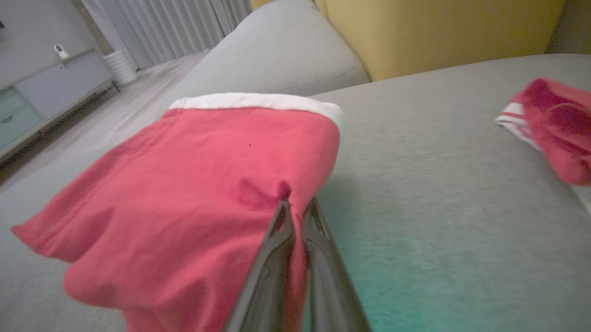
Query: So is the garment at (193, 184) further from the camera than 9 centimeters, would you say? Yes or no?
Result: Yes.
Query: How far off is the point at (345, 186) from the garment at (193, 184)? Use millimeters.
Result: Somewhere around 106 millimeters.
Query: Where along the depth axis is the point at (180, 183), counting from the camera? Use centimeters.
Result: The point at (180, 183) sits about 12.2 centimeters away.
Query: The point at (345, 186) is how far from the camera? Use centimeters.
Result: The point at (345, 186) sits about 17.2 centimeters away.
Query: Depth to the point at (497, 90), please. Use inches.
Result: Looks like 9.1 inches.
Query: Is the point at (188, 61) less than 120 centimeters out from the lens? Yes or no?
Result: No.
